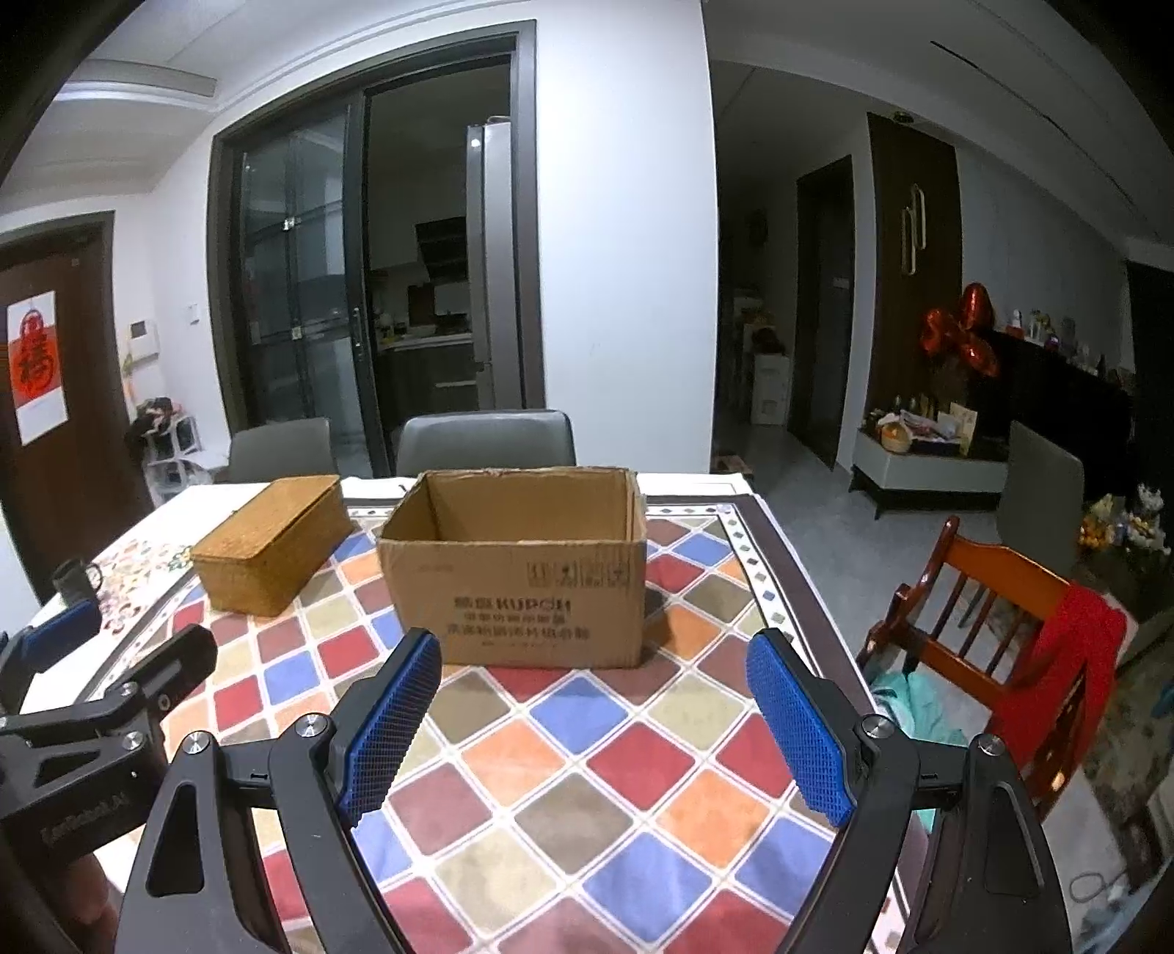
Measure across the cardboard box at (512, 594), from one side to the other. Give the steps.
True size ≈ 20.5 cm
Opposite edges: (512, 469), (512, 667)
Apparent size = 667 − 469 = 198 px
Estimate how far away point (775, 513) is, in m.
2.196
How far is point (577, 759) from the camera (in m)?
0.326
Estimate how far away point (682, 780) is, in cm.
30.3
